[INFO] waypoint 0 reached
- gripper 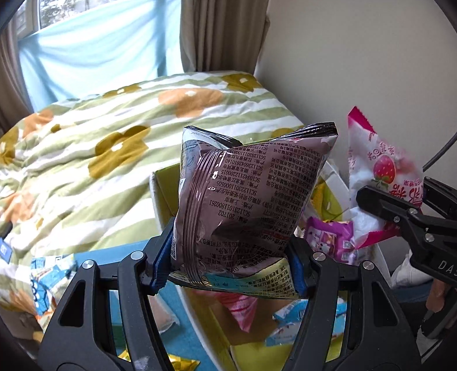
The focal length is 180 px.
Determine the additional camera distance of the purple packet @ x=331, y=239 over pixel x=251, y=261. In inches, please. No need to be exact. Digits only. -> 4
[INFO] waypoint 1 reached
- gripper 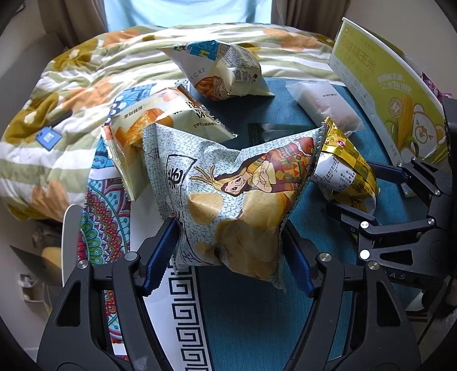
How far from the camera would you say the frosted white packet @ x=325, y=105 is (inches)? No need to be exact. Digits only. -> 7
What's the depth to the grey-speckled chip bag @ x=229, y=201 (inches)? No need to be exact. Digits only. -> 4
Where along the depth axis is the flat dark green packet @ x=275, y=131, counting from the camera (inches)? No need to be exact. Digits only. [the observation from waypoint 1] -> 8
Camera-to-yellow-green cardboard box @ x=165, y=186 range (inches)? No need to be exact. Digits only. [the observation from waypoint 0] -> 8
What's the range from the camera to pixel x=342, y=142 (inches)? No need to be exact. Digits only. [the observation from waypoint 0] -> 27
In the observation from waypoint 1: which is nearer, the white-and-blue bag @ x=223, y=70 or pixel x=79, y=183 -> white-and-blue bag @ x=223, y=70
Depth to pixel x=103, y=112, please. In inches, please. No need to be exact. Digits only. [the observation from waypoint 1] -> 18
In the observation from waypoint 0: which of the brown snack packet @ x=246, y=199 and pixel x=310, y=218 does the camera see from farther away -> pixel x=310, y=218
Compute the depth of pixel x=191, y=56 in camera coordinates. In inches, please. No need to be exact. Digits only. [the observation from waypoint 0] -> 35
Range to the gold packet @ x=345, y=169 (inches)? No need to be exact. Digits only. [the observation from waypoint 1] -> 5
